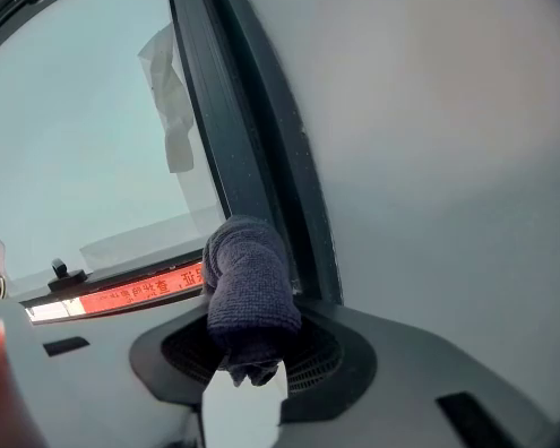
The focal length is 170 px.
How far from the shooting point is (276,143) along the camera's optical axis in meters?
0.114

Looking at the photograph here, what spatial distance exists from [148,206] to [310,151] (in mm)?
305

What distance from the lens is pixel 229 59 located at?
106 millimetres

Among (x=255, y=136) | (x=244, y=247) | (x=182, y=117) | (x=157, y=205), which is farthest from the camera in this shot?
(x=157, y=205)

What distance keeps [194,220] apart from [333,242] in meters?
0.268

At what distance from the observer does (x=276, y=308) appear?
0.236ft

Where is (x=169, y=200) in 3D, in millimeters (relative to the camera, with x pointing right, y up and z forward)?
(-203, 42, 273)

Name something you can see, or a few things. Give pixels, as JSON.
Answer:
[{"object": "white wall", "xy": [441, 156]}]

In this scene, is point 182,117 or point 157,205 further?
point 157,205

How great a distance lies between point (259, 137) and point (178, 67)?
8.31 inches

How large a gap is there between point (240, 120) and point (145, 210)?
10.68 inches

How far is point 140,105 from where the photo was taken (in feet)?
0.668

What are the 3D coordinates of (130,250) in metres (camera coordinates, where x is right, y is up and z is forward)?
(-0.298, -0.058, 0.269)

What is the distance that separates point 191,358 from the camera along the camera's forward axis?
0.063m

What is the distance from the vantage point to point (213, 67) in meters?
0.102

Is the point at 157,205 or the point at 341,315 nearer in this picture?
the point at 341,315

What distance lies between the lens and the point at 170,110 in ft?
0.610

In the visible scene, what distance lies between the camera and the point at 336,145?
3.70 inches
